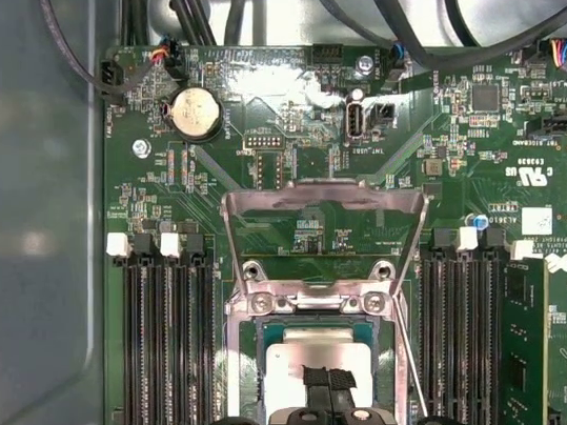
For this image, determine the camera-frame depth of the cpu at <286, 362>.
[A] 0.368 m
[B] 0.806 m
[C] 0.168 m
C
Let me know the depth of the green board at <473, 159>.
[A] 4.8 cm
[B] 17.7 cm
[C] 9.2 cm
B
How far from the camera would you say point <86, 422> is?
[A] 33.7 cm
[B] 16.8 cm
B
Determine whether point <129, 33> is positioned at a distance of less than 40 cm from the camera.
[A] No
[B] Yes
B
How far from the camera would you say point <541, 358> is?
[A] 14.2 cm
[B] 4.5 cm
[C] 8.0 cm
A
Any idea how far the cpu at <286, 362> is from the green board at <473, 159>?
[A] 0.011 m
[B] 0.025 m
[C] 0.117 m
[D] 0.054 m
C
